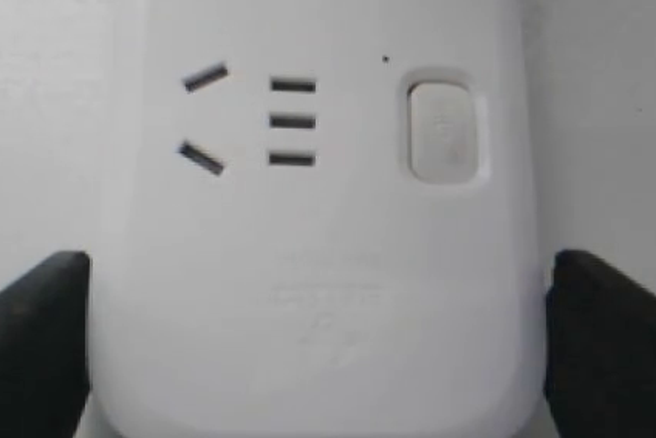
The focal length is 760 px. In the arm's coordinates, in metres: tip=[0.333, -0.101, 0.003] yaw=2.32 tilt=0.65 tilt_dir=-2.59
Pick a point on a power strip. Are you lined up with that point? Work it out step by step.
Power strip: at (307, 263)
Where the gripper would land if it went straight down: (327, 337)
Gap right in the image ≈ -0.005 m
Gap up in the image ≈ 0.010 m
Image right, in the arm's axes = (cos(yaw), sin(yaw)) = (cos(2.32), sin(2.32)) = (-0.681, 0.732)
Image up, in the arm's axes = (-sin(yaw), cos(yaw)) = (-0.732, -0.681)
Move = gap right · image right + gap up · image up = -0.005 · (-0.681, 0.732) + 0.010 · (-0.732, -0.681) = (-0.004, -0.010) m
New position = tip + move = (0.333, -0.101) + (-0.004, -0.010) = (0.329, -0.111) m
Length of the move = √((-0.004)² + (-0.010)²) = 0.011 m
Lined up (within 0.02 m)? 0.011 < 0.02, so yes
